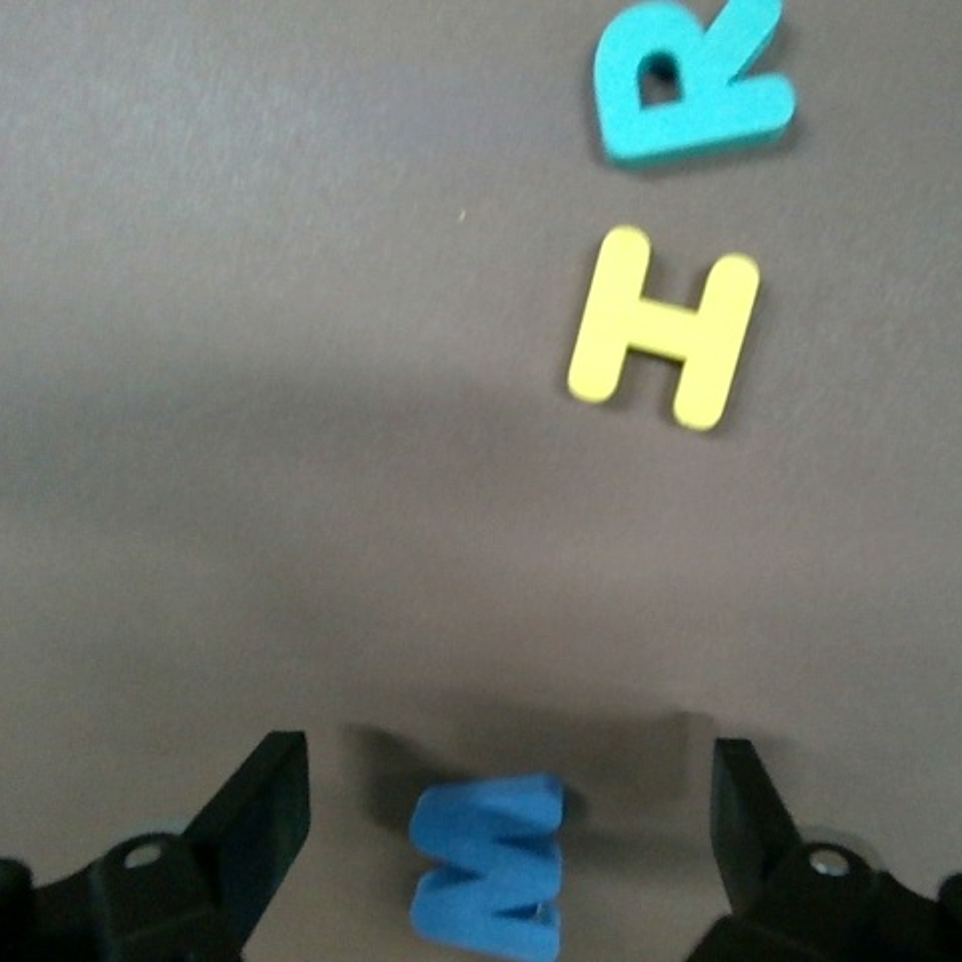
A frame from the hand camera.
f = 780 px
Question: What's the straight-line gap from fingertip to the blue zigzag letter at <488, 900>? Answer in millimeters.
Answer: about 23 mm

